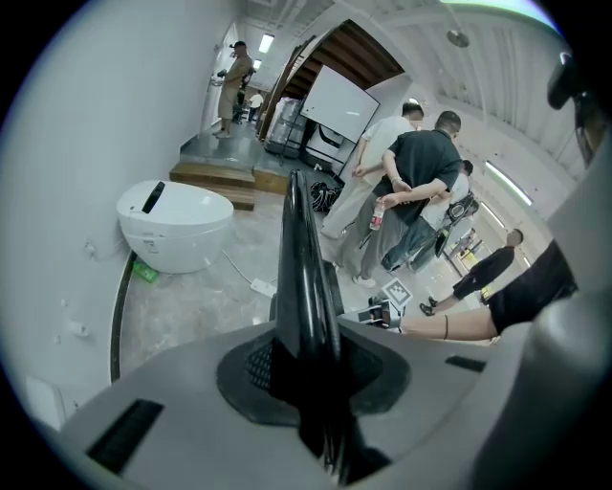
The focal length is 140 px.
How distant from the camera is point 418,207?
81.6 cm

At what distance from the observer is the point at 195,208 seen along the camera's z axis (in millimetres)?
688

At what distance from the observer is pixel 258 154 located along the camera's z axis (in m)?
2.268

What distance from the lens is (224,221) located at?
2.588 ft

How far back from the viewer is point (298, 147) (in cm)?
267.3

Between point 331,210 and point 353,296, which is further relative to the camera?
point 331,210

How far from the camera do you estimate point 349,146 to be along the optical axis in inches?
103.32

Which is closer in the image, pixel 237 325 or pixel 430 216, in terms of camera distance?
pixel 237 325

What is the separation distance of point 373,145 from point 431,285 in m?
2.790

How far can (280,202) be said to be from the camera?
202.1cm

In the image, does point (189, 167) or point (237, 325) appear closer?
point (237, 325)

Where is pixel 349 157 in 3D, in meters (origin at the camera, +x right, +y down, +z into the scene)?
(0.832, -1.854, 2.668)

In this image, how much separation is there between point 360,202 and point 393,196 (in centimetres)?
67.3

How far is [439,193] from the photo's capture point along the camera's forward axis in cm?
66.9

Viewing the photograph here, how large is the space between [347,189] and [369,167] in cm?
43.0

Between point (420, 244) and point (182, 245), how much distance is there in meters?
2.470

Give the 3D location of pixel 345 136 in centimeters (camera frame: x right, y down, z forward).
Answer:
(68.1, -207.5, 228.9)

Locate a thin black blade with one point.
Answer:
(301, 267)
